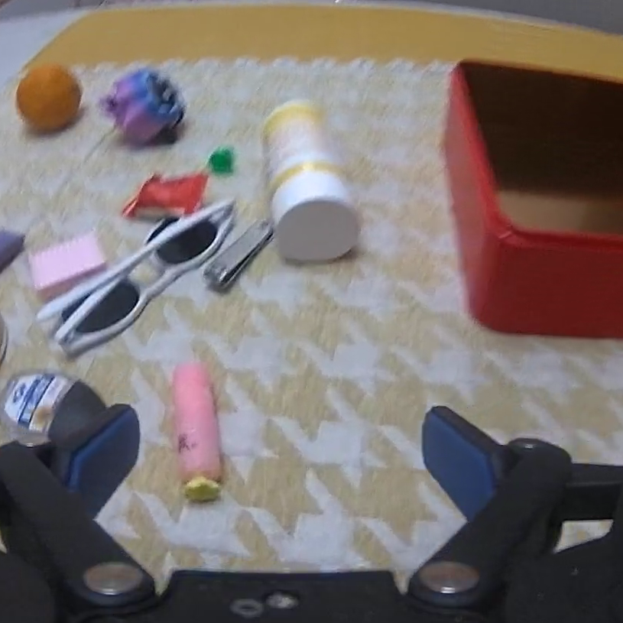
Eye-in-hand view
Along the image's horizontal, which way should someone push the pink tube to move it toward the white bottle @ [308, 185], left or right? Right
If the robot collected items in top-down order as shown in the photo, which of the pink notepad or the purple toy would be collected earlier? The purple toy
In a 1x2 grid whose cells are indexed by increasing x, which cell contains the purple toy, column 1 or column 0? Column 0
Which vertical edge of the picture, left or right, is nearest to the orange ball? Left
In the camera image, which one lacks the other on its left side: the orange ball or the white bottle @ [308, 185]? The orange ball
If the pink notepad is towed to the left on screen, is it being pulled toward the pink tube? No
